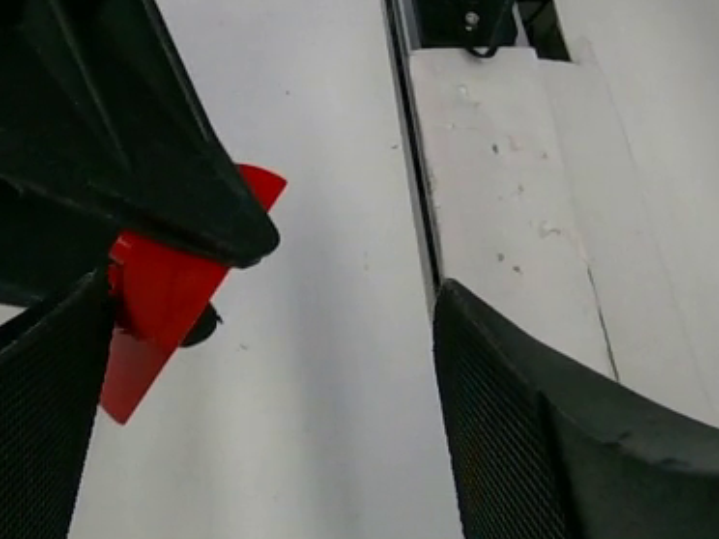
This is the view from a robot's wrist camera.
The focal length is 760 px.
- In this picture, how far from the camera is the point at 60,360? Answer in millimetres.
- 118 mm
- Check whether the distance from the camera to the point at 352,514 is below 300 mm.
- No
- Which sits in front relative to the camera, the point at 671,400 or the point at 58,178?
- The point at 58,178
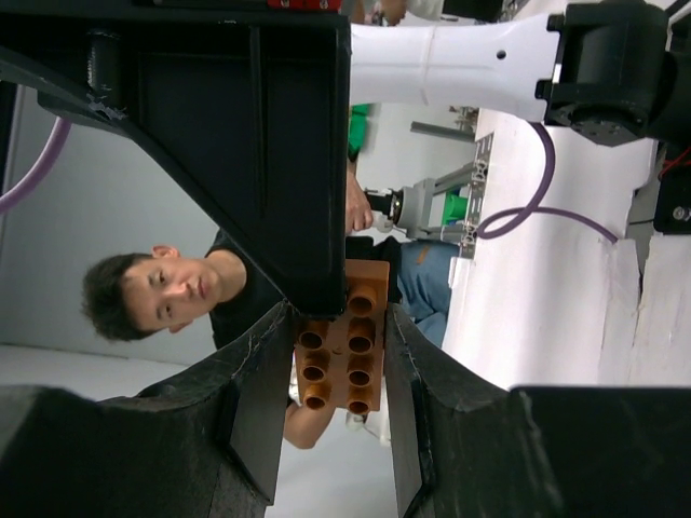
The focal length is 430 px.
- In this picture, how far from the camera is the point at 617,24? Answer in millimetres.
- 275 mm
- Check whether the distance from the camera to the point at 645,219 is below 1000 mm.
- Yes
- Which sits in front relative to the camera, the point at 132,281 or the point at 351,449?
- The point at 132,281
